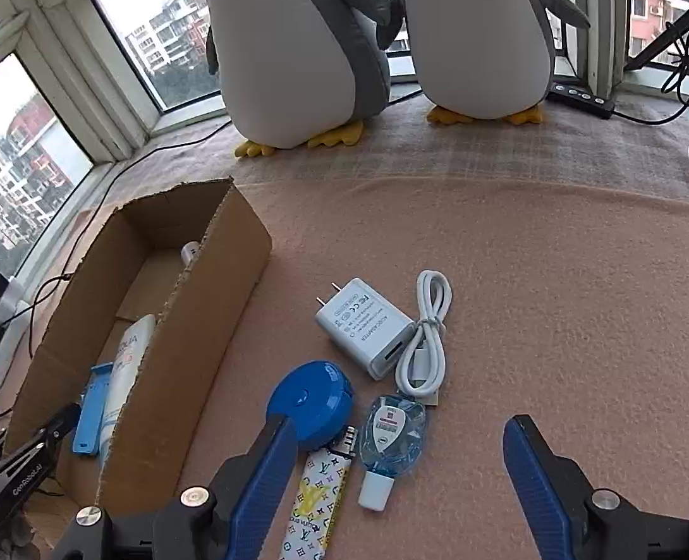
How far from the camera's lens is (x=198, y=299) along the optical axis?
0.721ft

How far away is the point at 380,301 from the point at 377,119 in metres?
0.242

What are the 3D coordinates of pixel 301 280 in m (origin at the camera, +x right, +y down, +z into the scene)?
(-0.029, 0.000, 0.266)

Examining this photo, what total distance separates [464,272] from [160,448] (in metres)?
0.207

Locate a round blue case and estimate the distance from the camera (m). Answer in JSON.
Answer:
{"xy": [311, 401], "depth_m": 0.187}

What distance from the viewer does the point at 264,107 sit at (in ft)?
1.145

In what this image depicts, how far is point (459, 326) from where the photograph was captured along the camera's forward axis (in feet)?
0.674

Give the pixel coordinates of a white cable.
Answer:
(429,335)

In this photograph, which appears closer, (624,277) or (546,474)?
(546,474)

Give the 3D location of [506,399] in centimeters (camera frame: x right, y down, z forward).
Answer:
(7.8, 5.8, 17.2)

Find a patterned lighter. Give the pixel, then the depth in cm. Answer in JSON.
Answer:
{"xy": [315, 505], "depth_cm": 16.4}

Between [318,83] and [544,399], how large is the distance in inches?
12.16

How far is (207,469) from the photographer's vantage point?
205mm

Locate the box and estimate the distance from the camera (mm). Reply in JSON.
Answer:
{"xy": [195, 359], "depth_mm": 219}

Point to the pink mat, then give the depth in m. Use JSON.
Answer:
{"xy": [650, 322], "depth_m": 0.164}

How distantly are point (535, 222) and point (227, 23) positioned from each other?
12.57 inches

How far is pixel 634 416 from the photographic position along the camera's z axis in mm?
141

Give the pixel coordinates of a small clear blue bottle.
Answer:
(393, 438)

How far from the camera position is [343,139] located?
1.169 feet

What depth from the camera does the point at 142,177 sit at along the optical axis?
518 mm

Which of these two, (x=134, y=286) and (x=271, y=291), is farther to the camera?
(x=134, y=286)

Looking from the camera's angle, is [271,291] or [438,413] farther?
[271,291]

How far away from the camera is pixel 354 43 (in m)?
0.306
